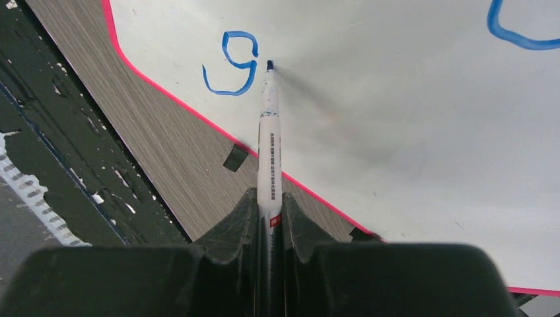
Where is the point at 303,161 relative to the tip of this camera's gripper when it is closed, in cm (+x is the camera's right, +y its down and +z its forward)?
(2.3, -1.8, 6.6)

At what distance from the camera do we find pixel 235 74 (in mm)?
171

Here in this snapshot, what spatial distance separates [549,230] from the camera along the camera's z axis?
150 millimetres

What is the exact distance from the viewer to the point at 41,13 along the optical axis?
0.230 meters

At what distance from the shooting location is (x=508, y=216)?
6.13 inches

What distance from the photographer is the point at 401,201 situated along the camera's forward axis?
19.5 cm

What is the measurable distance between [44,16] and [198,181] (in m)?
0.185

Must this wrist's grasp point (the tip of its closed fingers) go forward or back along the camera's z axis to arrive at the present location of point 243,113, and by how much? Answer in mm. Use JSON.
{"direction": "forward", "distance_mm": 52}

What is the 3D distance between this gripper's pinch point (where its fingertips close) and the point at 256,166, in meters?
0.127

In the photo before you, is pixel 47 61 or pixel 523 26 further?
pixel 47 61

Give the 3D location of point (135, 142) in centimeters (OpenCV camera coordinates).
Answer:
(-13.3, -1.8, 26.9)

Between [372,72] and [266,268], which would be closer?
[266,268]

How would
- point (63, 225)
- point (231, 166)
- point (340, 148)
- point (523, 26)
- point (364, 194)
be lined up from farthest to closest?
point (63, 225) > point (231, 166) > point (364, 194) > point (340, 148) > point (523, 26)

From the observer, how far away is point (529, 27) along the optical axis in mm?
86

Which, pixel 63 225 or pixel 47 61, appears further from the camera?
pixel 63 225

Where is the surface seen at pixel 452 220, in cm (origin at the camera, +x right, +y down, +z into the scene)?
(11.4, 3.8, 18.4)

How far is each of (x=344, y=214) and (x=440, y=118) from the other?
0.471 ft

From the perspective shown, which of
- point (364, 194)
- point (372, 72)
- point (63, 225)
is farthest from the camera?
point (63, 225)

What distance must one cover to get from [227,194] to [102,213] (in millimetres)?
135

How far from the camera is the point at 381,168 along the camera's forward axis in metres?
0.178

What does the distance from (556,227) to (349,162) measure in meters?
0.110

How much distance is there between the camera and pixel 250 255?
0.283 feet

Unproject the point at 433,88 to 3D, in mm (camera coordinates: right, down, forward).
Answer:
(65, -31, 117)

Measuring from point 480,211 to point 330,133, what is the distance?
97mm

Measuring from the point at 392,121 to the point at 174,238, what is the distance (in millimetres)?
256

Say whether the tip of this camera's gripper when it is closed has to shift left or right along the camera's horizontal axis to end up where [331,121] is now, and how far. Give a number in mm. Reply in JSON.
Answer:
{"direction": "right", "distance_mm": 35}

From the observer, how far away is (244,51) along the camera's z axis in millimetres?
152
